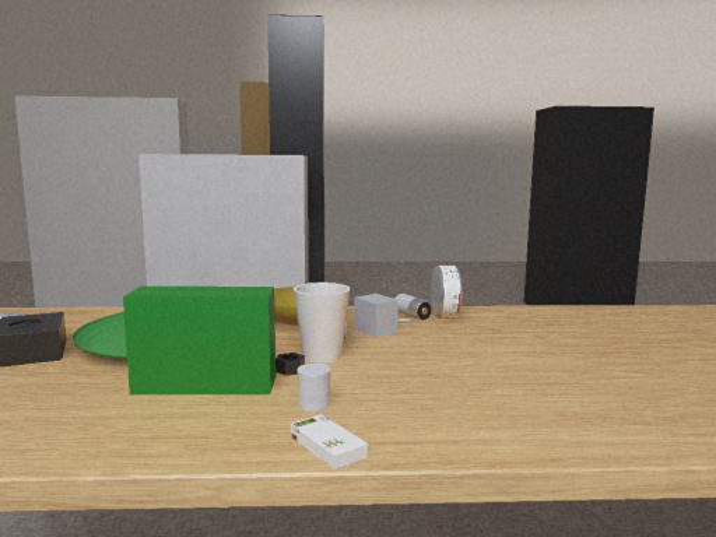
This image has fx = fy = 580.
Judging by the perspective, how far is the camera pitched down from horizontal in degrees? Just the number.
11
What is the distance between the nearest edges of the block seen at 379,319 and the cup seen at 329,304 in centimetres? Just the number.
7.8
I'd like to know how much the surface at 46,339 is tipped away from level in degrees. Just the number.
89
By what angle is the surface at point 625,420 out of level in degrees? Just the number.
0
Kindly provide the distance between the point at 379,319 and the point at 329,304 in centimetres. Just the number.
14.6
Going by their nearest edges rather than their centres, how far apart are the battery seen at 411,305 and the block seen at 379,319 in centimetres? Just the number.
6.2
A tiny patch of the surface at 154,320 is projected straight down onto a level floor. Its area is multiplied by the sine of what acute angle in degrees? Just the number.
0
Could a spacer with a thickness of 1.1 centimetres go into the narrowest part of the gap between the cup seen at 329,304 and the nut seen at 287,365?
Yes
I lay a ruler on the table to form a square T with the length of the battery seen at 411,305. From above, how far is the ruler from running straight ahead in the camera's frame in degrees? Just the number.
57
